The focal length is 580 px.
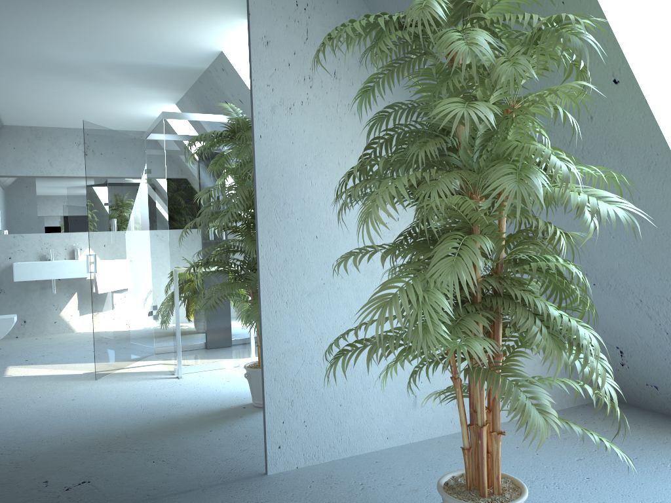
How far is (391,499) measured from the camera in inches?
93.2

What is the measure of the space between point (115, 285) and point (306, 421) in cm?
108

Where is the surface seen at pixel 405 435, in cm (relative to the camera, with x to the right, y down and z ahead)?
(36, 94, 298)

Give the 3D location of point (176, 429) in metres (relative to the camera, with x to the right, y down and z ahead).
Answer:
(-0.68, 0.76, 2.49)

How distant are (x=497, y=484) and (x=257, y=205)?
150 cm

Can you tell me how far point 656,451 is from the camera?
2.76 metres

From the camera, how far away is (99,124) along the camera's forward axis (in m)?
2.34

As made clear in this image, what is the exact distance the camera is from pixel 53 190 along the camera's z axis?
227 cm

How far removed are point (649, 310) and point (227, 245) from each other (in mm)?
2034

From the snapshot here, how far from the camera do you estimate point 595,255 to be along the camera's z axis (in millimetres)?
2827

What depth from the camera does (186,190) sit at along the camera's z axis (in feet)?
8.19

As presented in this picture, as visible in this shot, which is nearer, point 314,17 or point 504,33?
point 504,33

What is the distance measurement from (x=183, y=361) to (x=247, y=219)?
2.23ft

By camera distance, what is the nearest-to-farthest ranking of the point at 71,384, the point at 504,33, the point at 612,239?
1. the point at 504,33
2. the point at 71,384
3. the point at 612,239

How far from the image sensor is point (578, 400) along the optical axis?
3.52 meters

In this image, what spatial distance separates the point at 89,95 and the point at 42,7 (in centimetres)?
36

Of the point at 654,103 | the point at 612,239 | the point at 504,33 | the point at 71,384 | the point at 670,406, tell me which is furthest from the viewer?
the point at 670,406

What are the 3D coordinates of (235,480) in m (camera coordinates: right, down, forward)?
(-0.45, 1.03, 2.60)

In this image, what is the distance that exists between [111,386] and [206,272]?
0.60 m

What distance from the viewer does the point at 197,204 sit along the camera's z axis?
8.26 ft

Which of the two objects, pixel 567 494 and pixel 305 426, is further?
pixel 305 426

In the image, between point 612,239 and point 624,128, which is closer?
point 624,128

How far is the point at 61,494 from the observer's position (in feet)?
7.53
